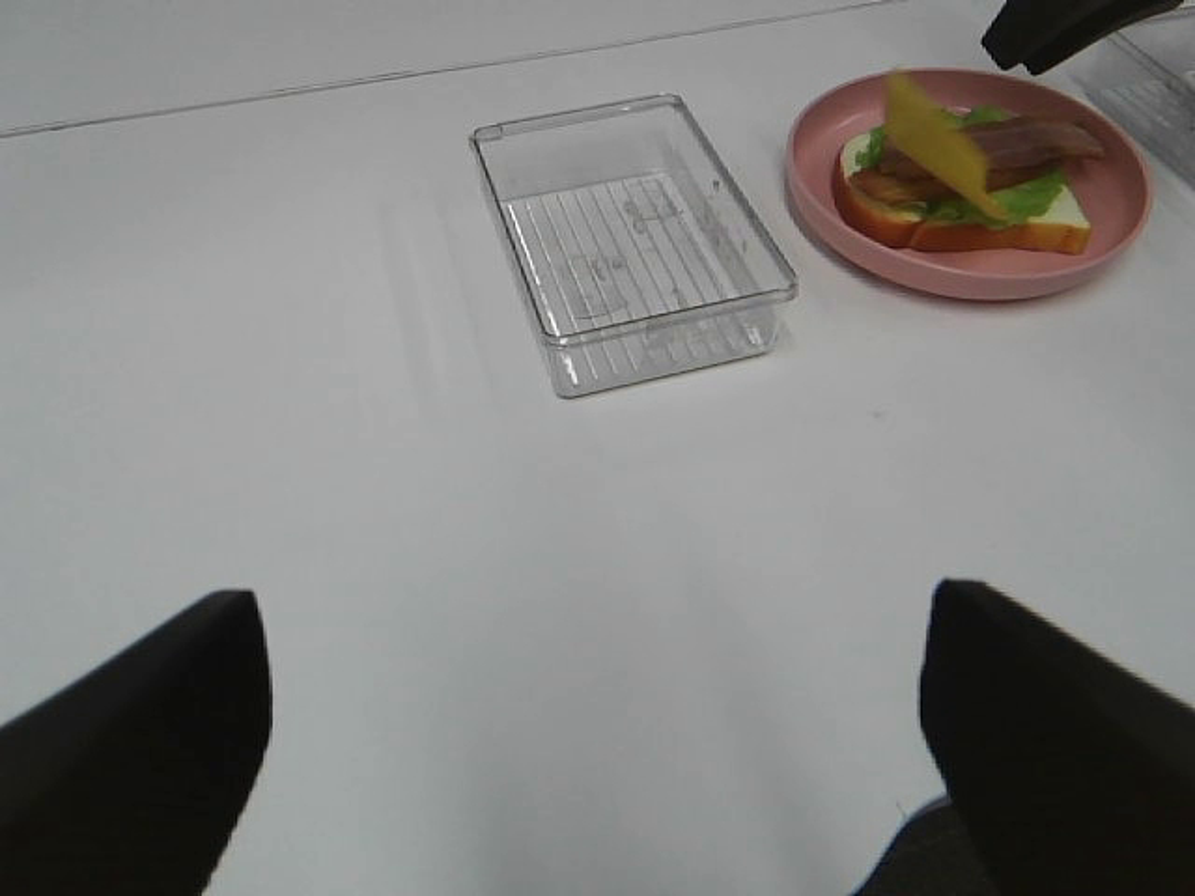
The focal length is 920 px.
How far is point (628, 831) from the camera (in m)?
0.337
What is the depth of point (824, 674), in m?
0.376
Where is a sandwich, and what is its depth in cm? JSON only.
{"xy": [990, 154], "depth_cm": 53.7}
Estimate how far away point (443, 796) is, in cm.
34.6
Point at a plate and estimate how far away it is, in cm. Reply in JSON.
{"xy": [1110, 185], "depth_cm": 55.6}
